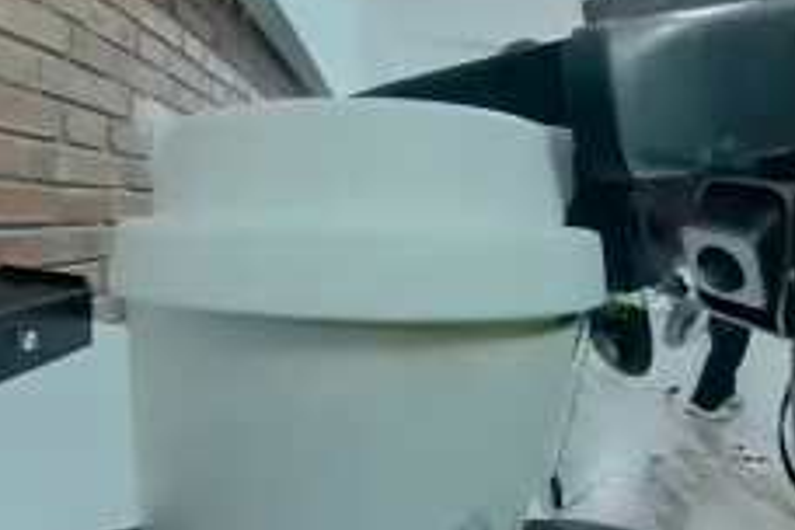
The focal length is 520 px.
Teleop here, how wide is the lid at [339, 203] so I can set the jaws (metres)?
About 0.024 m
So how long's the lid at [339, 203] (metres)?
About 0.051 m
